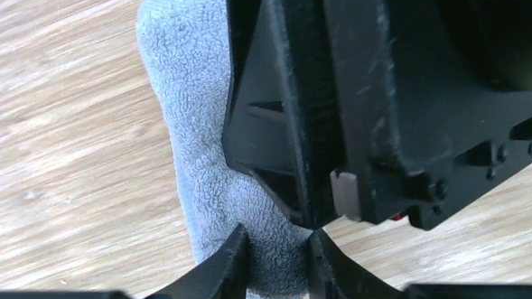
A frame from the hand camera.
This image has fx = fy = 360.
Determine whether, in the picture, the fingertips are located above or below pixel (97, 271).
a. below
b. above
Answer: b. above
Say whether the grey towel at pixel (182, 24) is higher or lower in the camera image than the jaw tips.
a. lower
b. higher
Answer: b. higher
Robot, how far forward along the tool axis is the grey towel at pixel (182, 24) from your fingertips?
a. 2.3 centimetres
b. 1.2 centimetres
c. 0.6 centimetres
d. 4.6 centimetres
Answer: d. 4.6 centimetres
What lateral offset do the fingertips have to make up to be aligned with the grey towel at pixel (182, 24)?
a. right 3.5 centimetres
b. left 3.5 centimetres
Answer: b. left 3.5 centimetres
